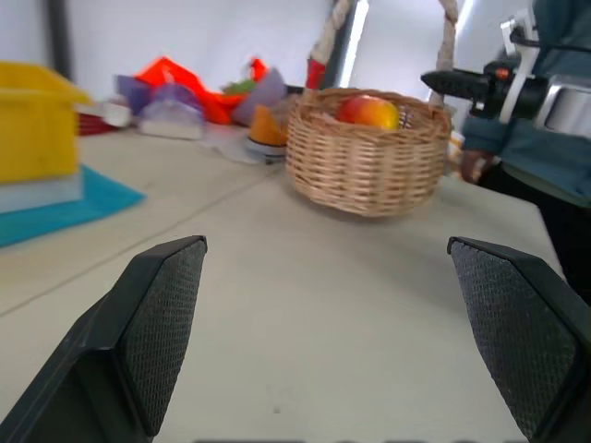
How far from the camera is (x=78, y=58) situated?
0.818 metres

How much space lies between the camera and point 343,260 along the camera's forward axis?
0.357 meters

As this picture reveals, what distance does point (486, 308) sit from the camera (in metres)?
0.085

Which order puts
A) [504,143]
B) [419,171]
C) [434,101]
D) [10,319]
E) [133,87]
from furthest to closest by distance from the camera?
[504,143], [133,87], [434,101], [419,171], [10,319]

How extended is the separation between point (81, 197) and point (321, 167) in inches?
9.75

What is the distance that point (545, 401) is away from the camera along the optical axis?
0.211 feet

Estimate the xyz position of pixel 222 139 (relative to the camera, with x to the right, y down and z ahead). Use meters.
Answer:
(-0.123, -0.139, 0.606)

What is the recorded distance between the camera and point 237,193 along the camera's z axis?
445mm

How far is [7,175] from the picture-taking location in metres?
0.304

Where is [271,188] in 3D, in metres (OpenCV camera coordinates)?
(-0.033, -0.045, 0.480)

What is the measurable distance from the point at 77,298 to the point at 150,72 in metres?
0.513

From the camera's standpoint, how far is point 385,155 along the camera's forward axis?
365mm

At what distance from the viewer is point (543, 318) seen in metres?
0.066

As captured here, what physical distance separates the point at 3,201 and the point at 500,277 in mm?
378

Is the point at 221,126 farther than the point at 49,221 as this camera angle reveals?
Yes

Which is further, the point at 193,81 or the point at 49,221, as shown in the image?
the point at 193,81

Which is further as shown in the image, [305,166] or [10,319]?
[305,166]

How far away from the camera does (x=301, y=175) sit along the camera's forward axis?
418 millimetres

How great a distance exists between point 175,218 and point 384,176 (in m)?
0.217

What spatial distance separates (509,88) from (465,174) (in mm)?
531

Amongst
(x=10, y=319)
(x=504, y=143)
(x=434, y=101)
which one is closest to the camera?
(x=10, y=319)

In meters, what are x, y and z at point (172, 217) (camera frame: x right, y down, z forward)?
(-0.125, -0.006, 0.369)
